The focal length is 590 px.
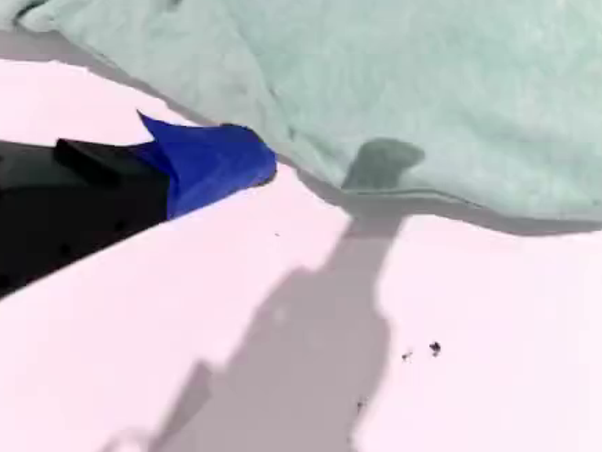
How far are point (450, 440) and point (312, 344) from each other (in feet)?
0.132

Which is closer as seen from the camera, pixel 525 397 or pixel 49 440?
pixel 525 397

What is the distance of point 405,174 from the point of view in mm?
142

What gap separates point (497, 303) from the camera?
0.138 meters

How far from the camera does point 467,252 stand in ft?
0.469

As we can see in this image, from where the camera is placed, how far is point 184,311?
179 millimetres

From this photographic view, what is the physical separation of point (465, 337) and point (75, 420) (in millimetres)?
121

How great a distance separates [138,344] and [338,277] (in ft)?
0.222

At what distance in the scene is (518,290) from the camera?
5.36 inches

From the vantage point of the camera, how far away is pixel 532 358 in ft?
0.435

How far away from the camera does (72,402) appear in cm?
19.1

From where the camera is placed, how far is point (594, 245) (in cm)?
13.0

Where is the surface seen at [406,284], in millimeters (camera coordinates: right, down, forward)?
(26, 16, 149)

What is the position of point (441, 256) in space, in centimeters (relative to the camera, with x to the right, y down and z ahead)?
(3.4, 0.8, 14.6)

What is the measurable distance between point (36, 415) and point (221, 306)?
7.4cm

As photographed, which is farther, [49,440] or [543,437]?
[49,440]

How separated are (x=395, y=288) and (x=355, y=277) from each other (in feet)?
0.037

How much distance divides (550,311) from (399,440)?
0.155 feet

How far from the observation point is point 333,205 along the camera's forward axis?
162 mm

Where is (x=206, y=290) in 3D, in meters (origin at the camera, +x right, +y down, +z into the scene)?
(-0.027, 0.020, 0.176)

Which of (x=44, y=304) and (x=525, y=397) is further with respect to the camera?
(x=44, y=304)
